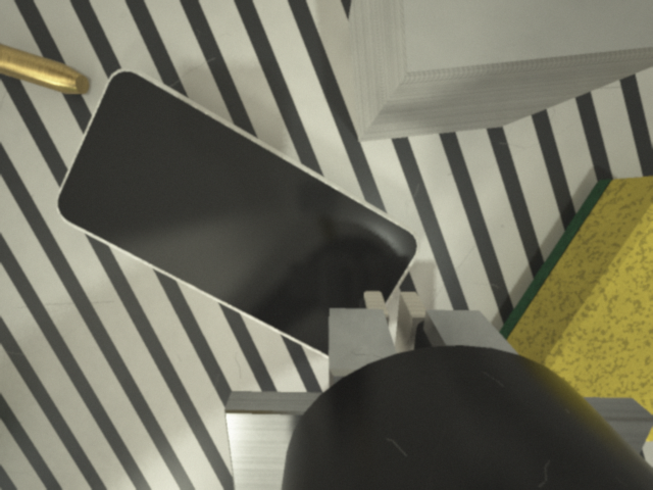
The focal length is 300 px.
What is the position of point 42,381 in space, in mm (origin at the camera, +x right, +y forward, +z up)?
(-139, 148, -66)

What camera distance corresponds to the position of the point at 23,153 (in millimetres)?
132

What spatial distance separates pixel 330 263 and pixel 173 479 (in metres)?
0.141

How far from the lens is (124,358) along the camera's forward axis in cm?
14.7

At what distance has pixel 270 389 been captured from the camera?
0.497 ft

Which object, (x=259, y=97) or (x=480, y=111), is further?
(x=259, y=97)

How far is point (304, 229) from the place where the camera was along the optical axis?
0.132 m

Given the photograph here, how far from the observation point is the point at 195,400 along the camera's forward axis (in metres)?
0.151

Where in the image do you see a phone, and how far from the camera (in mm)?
(228,212), 130 mm

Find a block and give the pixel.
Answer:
[486,59]

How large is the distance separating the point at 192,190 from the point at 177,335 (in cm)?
7.1

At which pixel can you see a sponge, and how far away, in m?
(596, 297), 0.115 m

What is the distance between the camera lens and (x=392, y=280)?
0.448 ft

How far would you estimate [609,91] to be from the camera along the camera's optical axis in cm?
13.5

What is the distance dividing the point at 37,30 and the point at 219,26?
2.95 inches

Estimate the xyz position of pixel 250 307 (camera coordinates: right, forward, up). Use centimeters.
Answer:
(-3.4, 13.6, -2.8)

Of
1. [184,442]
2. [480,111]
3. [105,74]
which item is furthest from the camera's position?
[184,442]

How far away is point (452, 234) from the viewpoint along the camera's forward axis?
0.467 feet

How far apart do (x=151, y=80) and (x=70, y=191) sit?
0.057 m

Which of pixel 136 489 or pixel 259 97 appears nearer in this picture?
pixel 259 97
